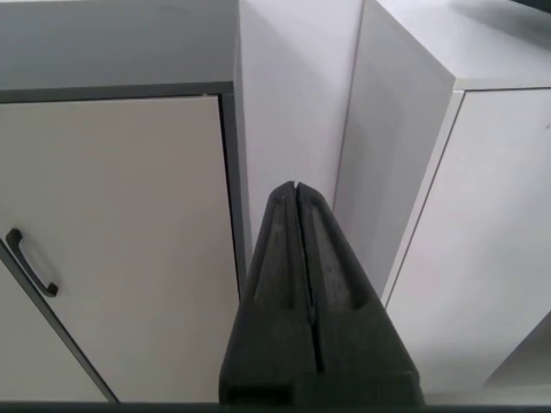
What distance is pixel (x=69, y=361) from the camera at in cm? About 45.9 cm.
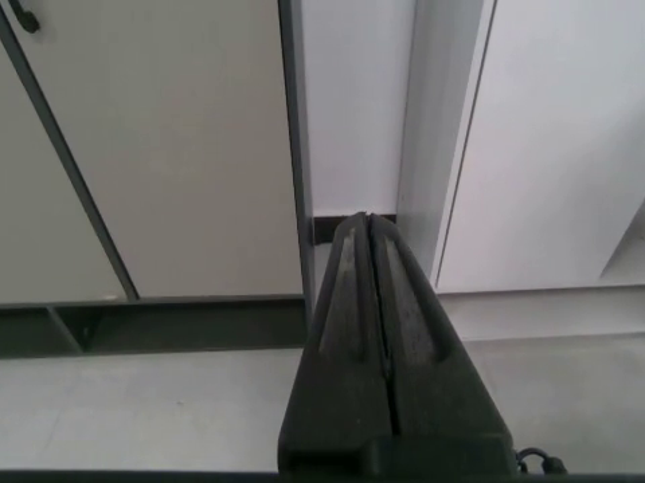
What distance is pixel (x=199, y=188) from the camera at in cm? About 42.5 cm.
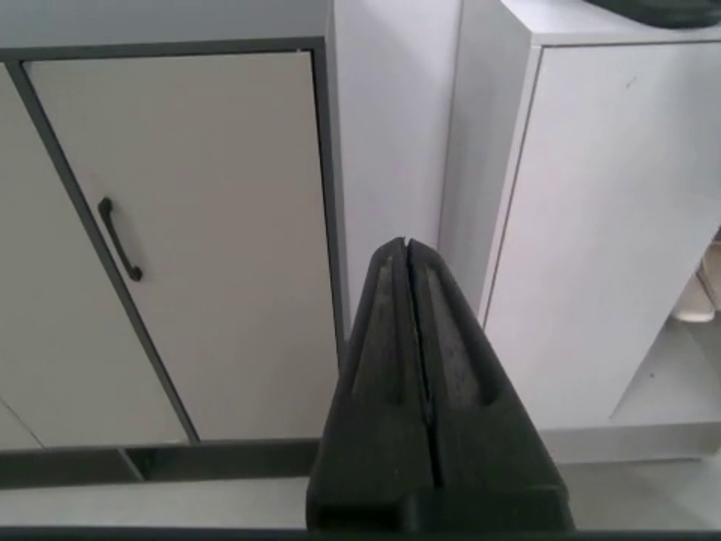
What distance is pixel (x=170, y=504) from the camera at in cm? About 72.0 cm.
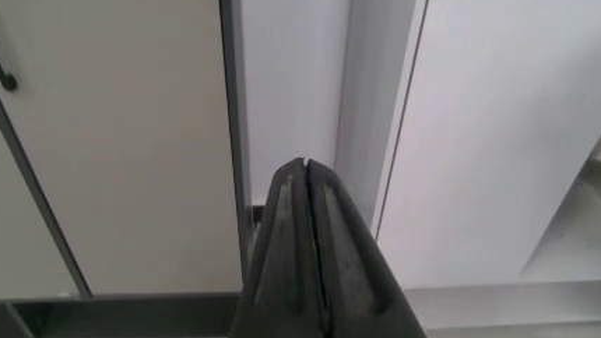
What distance is pixel (x=365, y=203) from the camera at in cm? About 54.8 cm.
